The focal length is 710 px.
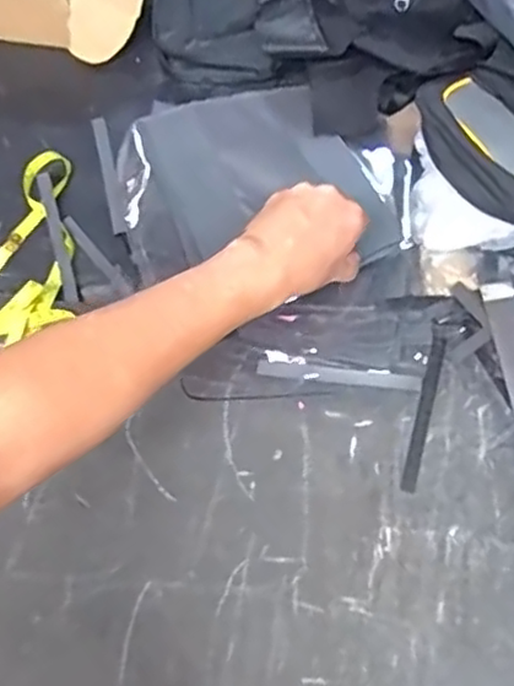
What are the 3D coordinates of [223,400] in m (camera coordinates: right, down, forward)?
(-0.027, 0.051, 0.609)

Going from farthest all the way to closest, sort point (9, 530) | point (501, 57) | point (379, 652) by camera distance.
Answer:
point (501, 57) > point (9, 530) > point (379, 652)

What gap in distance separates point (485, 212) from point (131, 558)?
42.0 cm

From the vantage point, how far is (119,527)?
57.5cm

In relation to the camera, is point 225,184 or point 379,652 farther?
point 225,184

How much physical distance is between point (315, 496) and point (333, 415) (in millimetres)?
70

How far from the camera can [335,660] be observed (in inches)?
20.51

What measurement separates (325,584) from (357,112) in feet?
1.485

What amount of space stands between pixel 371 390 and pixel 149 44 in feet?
1.460

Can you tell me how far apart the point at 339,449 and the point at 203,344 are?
171 millimetres

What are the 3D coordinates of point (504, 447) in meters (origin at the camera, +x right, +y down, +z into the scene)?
(0.210, 0.089, 0.583)

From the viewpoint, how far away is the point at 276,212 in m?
0.547

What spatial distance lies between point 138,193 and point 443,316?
306 millimetres

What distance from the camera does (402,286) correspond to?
0.647 meters

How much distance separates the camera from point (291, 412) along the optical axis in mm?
602

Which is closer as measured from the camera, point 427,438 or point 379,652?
point 379,652

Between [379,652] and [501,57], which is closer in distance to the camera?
[379,652]

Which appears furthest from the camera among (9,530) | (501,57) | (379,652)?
(501,57)

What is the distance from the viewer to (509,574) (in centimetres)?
54.0

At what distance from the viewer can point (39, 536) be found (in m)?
0.578

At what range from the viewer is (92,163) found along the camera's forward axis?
28.67 inches

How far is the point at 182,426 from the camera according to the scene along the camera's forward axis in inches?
23.64

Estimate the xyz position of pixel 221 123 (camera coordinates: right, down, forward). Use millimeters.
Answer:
(-32, -209, 695)
